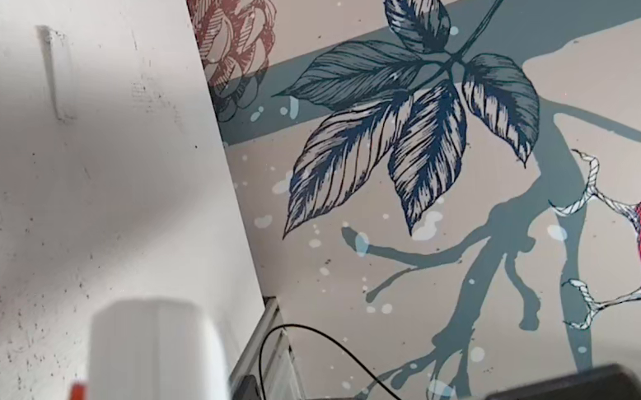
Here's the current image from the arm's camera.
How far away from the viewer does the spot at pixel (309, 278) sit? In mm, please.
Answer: 831 mm, roughly.
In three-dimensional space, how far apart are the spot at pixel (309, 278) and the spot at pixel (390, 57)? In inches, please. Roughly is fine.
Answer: That's roughly 12 in.
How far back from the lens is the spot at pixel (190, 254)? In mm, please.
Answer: Roughly 547 mm from the viewpoint.
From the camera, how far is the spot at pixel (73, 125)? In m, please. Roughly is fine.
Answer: Approximately 0.37 m.
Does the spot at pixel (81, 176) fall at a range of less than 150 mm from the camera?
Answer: nope
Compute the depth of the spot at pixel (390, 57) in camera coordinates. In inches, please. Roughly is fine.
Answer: Its depth is about 30 in.
